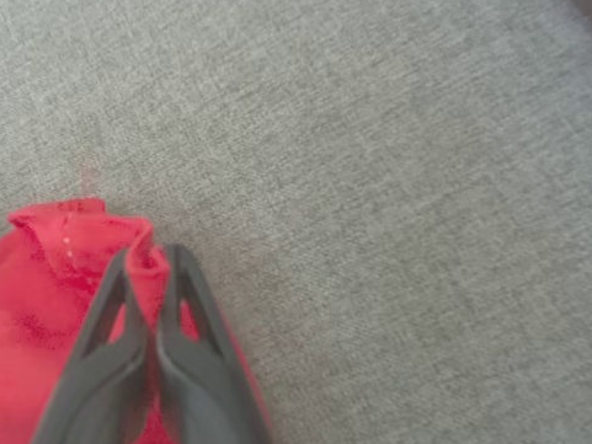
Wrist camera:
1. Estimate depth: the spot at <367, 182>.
Looking through the camera, the spot at <367, 182> is about 5.7 in away.
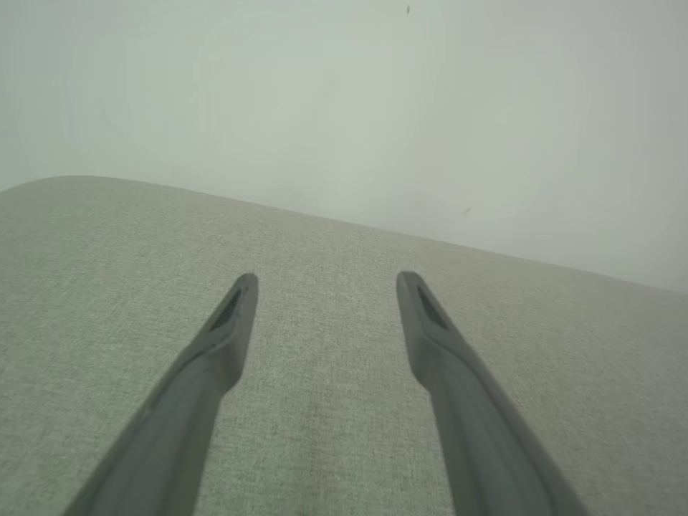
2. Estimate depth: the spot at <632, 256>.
Looking through the camera, the spot at <632, 256> is about 25.5 in away.
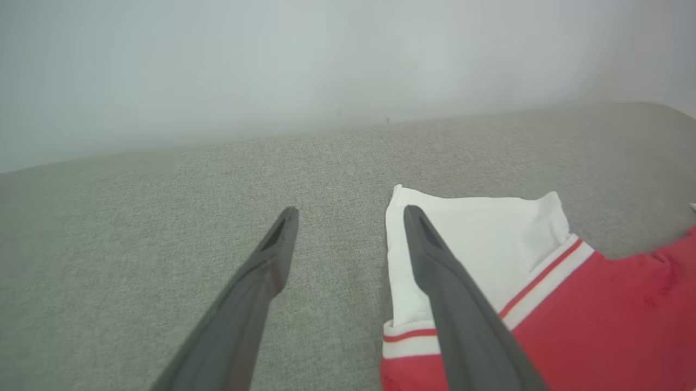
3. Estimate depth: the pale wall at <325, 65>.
Looking through the camera, the pale wall at <325, 65> is about 14.8 in away.
